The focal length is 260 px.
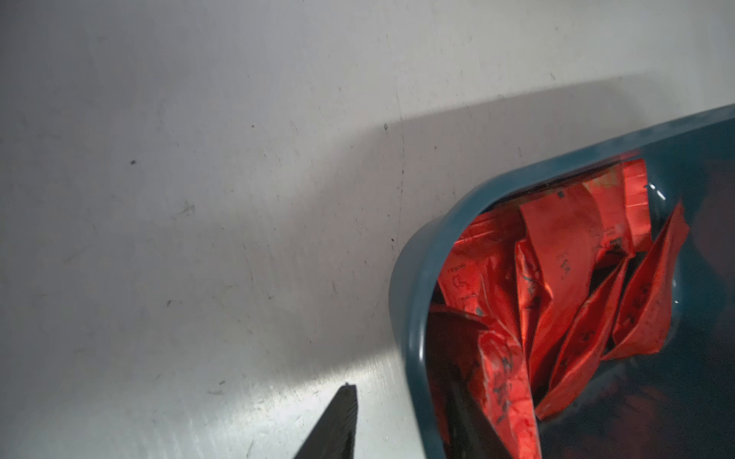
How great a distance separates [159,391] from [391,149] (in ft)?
0.504

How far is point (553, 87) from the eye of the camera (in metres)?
0.171

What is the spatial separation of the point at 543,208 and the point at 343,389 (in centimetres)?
11.5

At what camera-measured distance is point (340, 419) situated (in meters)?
0.085

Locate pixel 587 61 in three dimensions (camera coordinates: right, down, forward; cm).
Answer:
(14.5, -11.6, 17.9)

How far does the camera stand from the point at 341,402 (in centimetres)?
9.4

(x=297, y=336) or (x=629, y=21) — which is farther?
(x=629, y=21)

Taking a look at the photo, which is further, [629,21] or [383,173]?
[629,21]

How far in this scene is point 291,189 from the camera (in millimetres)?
126

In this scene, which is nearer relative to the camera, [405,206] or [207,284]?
[207,284]

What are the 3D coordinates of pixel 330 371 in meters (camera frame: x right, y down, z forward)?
(-0.026, 0.067, 0.136)

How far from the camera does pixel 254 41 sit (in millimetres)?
119

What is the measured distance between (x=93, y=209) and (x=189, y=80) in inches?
2.51

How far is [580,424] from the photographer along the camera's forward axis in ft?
0.530

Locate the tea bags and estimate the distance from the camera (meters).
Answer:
(557, 278), 0.116 meters

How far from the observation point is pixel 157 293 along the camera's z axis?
0.366 feet

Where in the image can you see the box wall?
(414,318)

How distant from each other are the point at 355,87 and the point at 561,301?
141 mm

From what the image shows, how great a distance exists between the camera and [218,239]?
11.8 centimetres
